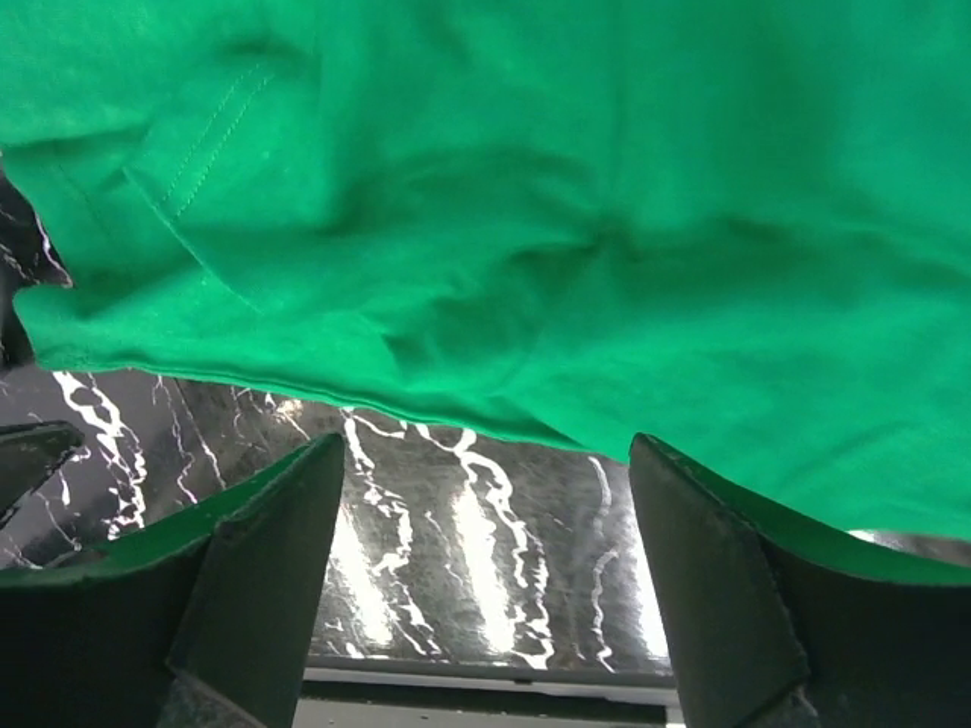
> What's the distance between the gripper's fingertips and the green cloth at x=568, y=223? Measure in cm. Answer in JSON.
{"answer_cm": 8}
